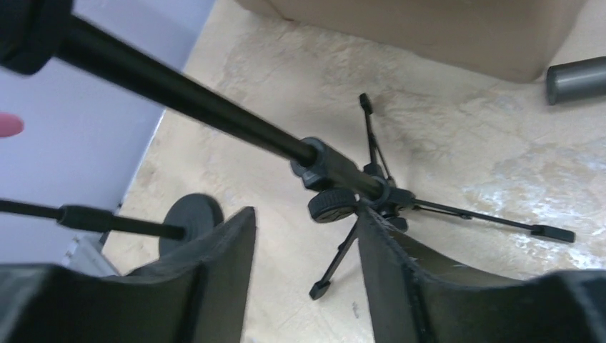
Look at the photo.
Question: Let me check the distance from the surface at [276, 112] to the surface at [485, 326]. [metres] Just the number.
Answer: 0.360

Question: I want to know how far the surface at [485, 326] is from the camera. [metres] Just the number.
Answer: 0.048

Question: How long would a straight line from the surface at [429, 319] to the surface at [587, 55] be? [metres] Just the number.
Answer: 0.274

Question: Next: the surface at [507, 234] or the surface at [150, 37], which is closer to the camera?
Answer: surface at [507, 234]

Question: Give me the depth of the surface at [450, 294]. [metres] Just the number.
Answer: 0.052

